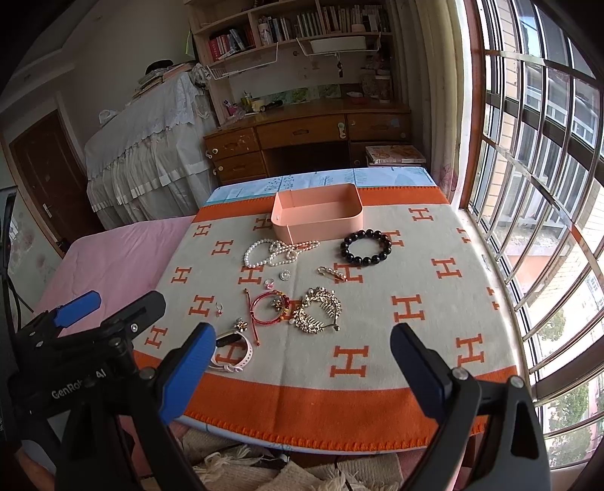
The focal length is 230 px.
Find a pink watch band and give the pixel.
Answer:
(232, 353)

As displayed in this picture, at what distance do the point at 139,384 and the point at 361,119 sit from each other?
1249 millimetres

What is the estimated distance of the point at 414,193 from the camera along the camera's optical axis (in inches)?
19.43

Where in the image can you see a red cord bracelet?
(268, 311)

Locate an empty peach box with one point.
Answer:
(317, 217)

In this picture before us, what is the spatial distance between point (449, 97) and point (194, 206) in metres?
1.566

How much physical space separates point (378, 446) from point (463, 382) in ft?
0.706

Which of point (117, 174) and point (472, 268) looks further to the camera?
point (117, 174)

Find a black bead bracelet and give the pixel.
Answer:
(365, 241)

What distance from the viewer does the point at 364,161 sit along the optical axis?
115.2 cm

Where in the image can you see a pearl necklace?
(273,250)

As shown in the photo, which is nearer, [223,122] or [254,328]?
[254,328]

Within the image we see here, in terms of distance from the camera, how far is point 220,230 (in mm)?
532

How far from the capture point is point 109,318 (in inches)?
3.58

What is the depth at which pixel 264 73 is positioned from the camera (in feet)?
4.061

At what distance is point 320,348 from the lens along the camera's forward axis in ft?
0.976

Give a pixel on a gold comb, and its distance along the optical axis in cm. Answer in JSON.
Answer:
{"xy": [317, 311], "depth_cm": 33.8}

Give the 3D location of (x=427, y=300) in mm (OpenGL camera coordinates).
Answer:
(188, -60, -310)

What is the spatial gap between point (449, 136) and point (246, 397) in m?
0.903

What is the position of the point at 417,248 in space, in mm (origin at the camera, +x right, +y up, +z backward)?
(206, 21, -380)

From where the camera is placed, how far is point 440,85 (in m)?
0.508

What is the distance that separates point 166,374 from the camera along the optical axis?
69 mm

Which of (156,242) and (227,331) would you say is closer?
(227,331)
